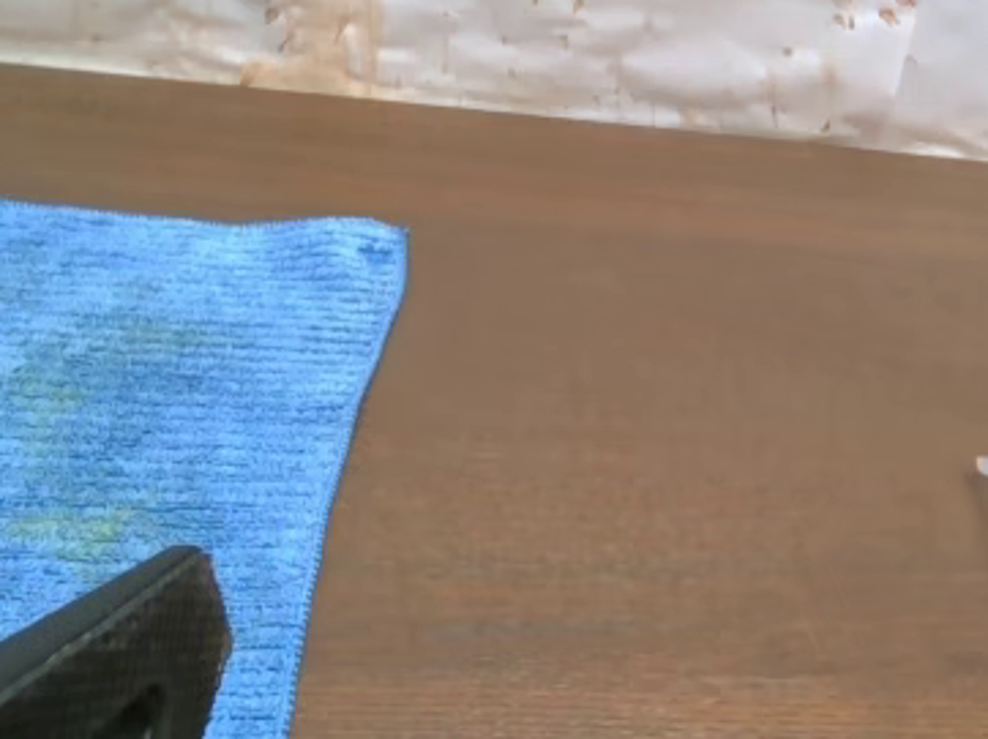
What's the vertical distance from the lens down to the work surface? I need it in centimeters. It's 24.7 centimetres up.
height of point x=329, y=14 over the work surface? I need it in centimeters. Its height is 5.1 centimetres.
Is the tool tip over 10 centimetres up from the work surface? yes
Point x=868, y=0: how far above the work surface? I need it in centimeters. It's 10.1 centimetres up.
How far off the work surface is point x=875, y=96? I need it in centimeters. It's 3.8 centimetres up.
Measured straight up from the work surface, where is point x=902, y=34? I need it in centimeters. It's 8.2 centimetres up.
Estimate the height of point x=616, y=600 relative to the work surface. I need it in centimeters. It's 0.0 centimetres up.
